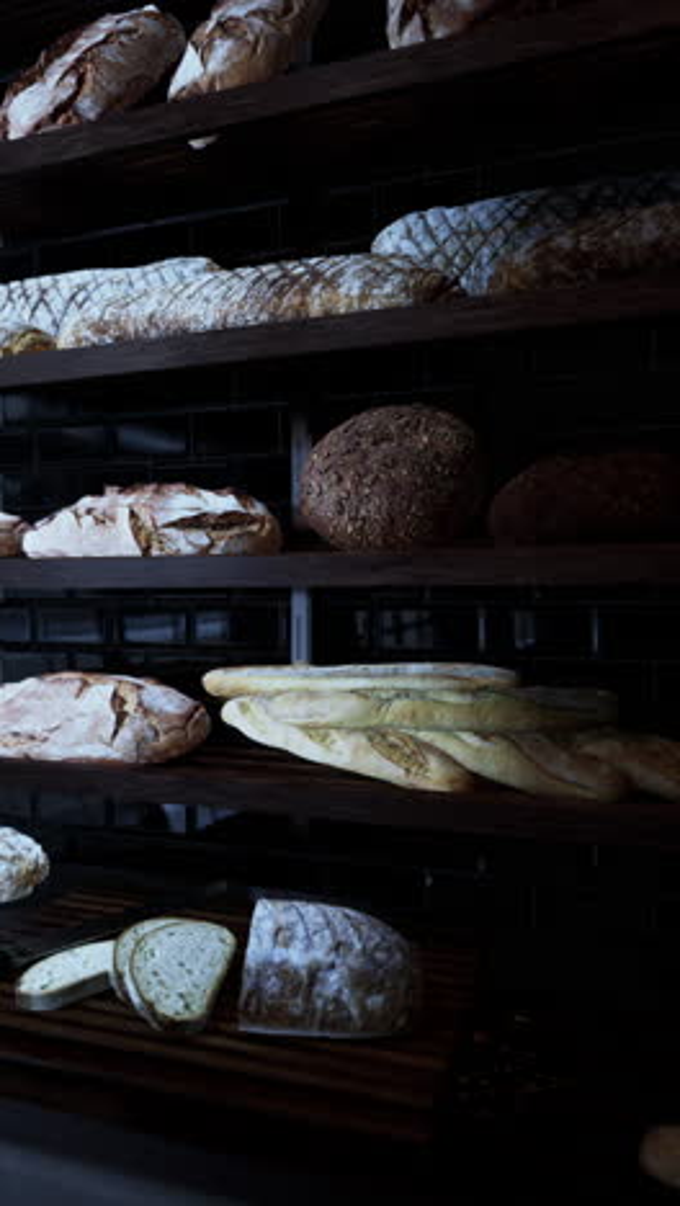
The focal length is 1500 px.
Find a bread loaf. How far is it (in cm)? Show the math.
Position in the image: (256, 297)
Edge pixels: (60, 333), (441, 277)
Apparent size = √((441 - 60)² + (333 - 277)²) = 385 px
Physical size ≈ 46.0 cm
Distance = focal length × physical size / apparent size = 1500 × 46.0 / 385 = 179.2 cm
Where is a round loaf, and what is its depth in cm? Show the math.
Position in the image: (392, 480)
Edge pixels: (302, 498), (480, 462)
Apparent size = √((480 - 302)² + (498 - 462)²) = 182 px
Physical size ≈ 21.0 cm
Distance = focal length × physical size / apparent size = 1500 × 21.0 / 182 = 173.1 cm
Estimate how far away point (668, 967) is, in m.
1.94
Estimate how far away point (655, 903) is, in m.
1.96
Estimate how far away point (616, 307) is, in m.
1.58
